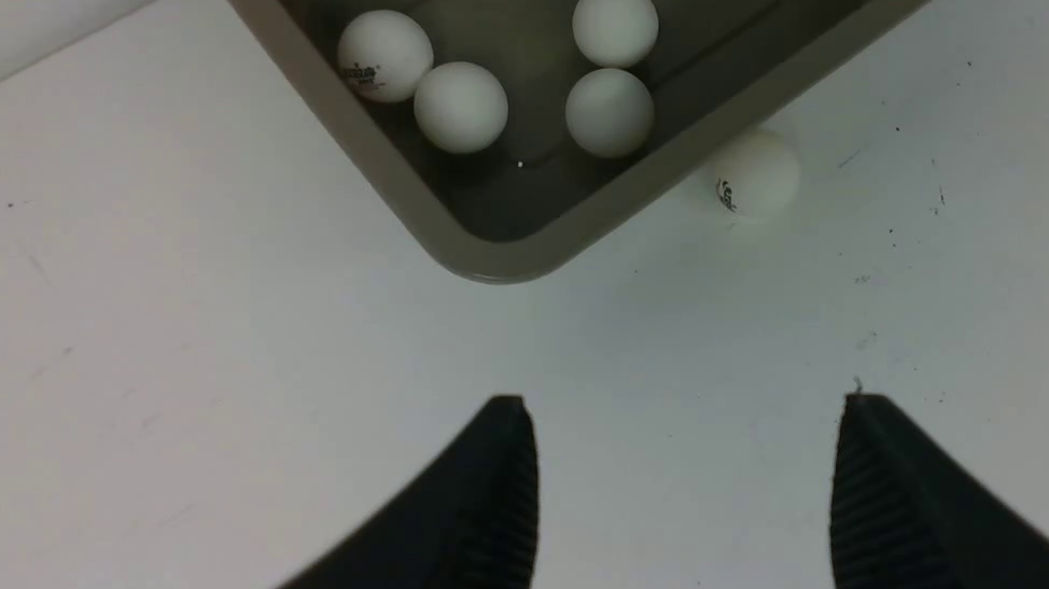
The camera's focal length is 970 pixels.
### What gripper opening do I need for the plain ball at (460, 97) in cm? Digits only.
4.0

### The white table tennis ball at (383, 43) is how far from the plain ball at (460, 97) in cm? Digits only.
3.8

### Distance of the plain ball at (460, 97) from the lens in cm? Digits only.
41.4

